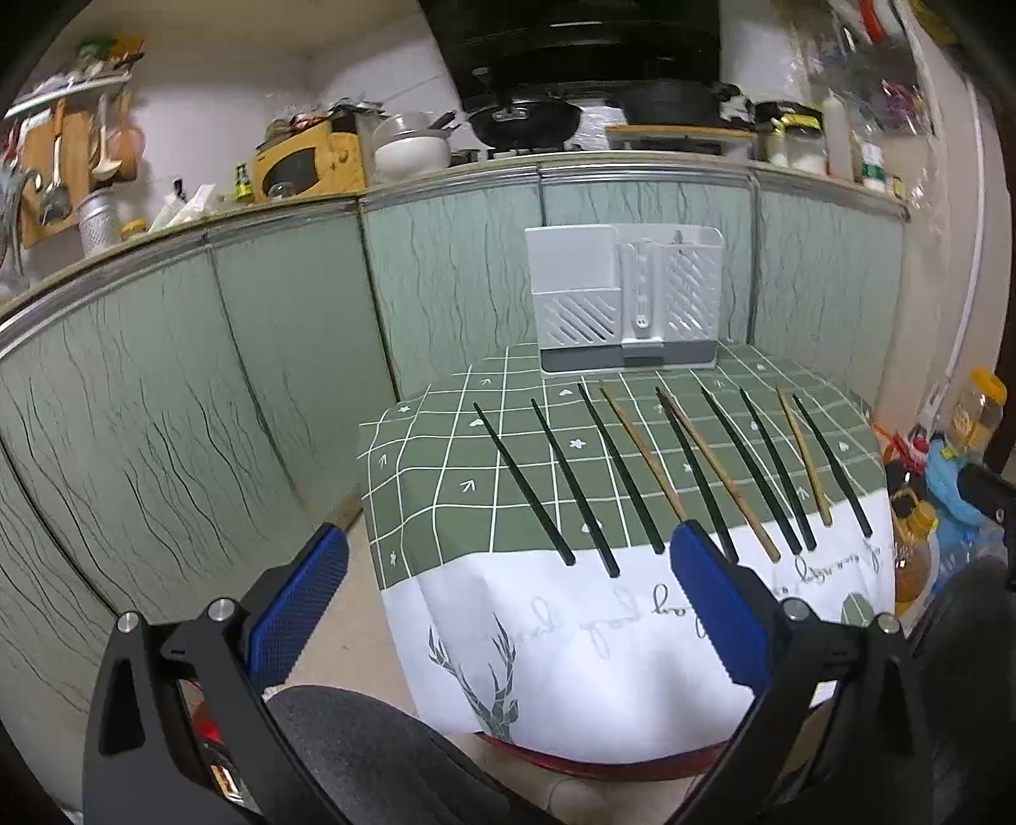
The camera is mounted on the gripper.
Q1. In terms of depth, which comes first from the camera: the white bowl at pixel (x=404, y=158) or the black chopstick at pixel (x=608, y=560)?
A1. the black chopstick

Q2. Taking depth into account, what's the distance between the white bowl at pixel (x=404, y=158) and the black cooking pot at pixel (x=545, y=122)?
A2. 38.8cm

